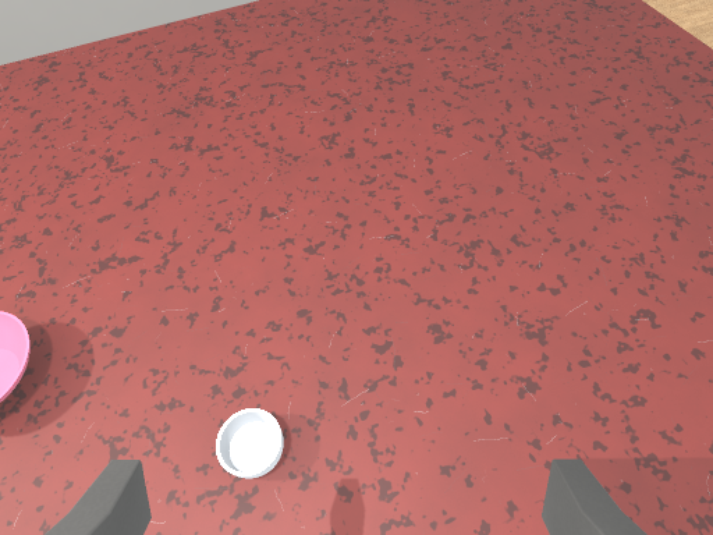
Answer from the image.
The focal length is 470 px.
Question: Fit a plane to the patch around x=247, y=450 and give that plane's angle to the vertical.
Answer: ~90°.

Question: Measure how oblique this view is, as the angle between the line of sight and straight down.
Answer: ~33°.

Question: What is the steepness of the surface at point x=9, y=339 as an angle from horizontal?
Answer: ~45°.

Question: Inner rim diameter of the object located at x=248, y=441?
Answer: ~4 centimetres.

